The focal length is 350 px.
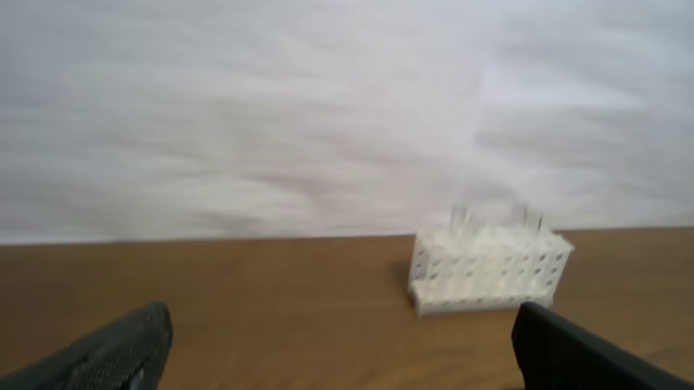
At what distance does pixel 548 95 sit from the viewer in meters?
0.534

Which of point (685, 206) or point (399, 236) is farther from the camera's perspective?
point (685, 206)

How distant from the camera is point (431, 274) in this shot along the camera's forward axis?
1.329 ft

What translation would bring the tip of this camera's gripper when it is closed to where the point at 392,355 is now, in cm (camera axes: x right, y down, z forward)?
(5.6, 13.4, 27.5)

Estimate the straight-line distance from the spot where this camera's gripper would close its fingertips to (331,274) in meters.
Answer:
0.411

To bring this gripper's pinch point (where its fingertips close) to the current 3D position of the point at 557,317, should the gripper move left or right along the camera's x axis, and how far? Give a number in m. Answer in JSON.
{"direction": "right", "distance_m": 0.052}

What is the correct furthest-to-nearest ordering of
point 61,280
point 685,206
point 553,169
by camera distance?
1. point 685,206
2. point 553,169
3. point 61,280

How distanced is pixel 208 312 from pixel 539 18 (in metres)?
0.588

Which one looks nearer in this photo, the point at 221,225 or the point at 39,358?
the point at 39,358

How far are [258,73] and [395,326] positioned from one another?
1.197 ft

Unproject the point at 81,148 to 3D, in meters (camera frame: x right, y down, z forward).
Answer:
(-0.351, -0.064, 0.475)

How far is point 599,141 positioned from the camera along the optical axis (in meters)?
0.579

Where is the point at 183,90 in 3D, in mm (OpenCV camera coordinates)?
(-205, -140, 461)

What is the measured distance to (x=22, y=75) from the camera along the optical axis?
1.412 feet

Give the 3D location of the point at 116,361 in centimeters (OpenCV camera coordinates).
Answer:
(-5.0, 3.7, 7.8)

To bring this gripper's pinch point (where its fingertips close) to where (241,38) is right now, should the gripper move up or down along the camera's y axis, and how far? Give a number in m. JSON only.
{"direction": "up", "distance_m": 0.237}

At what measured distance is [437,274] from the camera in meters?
0.406

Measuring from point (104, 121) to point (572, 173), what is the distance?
2.390 ft

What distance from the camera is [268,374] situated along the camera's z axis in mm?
347

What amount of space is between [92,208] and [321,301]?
366mm

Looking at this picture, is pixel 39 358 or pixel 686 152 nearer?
pixel 39 358

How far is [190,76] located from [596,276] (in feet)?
2.101

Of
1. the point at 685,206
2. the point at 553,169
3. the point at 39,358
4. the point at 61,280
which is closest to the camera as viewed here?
the point at 39,358

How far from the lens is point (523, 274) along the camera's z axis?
421 mm

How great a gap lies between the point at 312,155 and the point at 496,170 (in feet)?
0.992

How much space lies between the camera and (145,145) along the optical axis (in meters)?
0.485

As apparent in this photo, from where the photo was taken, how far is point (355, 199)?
564 mm
